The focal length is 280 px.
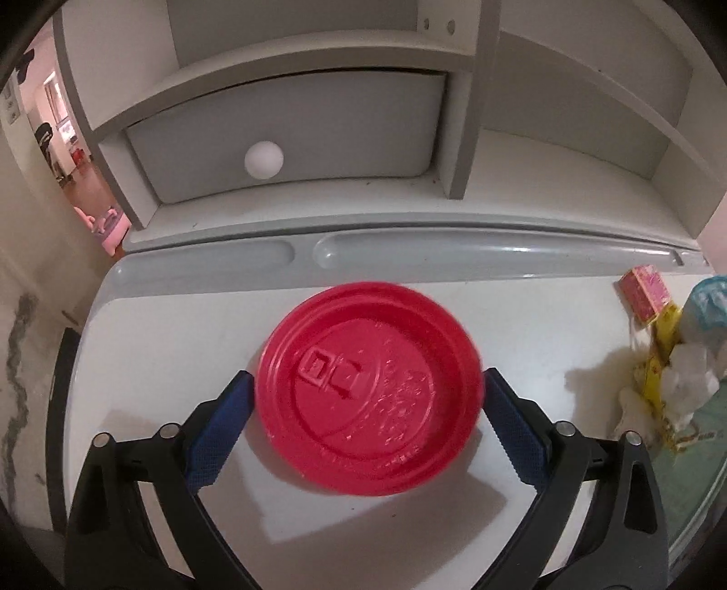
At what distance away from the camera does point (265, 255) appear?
158mm

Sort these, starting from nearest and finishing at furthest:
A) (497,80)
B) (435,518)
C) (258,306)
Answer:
(435,518)
(258,306)
(497,80)

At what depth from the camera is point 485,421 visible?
0.107 meters

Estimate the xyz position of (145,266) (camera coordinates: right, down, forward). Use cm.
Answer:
(-15.8, -2.1, 15.6)

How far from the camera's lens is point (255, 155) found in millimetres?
152

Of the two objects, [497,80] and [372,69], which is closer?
[372,69]

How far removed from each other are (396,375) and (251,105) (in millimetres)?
170

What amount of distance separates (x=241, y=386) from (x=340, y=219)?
0.116 meters

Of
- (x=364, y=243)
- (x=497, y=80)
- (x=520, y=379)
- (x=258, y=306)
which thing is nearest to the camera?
(x=520, y=379)

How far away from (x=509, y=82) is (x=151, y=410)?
41.3cm

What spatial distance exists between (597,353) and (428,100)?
0.597ft

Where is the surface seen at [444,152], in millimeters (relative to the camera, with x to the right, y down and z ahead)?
(55, -98, 168)

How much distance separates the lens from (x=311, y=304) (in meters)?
0.117

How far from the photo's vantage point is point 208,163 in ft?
0.536

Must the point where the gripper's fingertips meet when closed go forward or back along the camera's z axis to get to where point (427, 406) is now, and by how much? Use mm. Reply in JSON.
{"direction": "back", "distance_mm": 25}

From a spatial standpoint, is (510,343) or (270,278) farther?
(270,278)

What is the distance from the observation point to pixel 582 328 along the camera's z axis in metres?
0.129

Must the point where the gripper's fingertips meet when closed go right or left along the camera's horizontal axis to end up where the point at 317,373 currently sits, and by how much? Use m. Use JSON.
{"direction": "left", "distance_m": 0.019}

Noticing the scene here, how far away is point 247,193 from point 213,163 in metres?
0.037

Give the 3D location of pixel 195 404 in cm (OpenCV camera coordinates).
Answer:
(-8.1, 5.3, 11.0)

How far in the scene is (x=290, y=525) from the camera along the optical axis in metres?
0.083

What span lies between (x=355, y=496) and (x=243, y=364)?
0.078 metres

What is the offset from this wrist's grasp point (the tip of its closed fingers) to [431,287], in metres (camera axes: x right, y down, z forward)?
(0.036, -0.039, 0.014)

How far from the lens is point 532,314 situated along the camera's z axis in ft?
0.444

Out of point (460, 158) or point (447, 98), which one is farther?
point (460, 158)

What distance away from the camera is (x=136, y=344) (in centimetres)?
12.4

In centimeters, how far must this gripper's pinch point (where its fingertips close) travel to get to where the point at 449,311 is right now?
5.2
